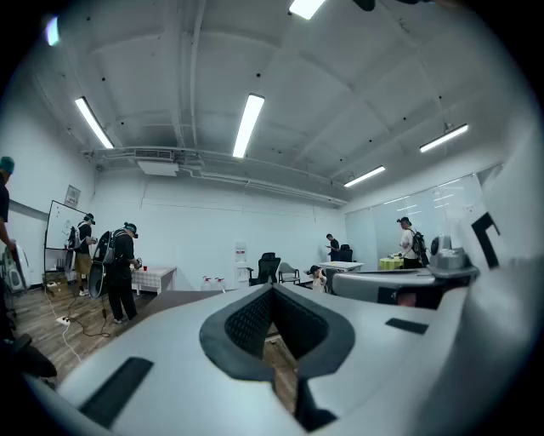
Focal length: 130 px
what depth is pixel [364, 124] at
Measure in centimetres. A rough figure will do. 240 centimetres
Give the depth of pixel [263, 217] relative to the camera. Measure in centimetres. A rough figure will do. 383 centimetres
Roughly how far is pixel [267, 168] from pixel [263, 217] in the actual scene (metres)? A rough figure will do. 1.56 metres
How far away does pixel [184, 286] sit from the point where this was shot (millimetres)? 2675 millimetres
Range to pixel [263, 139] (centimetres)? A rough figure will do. 312 centimetres
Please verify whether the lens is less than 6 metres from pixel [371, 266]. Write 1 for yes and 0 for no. 1
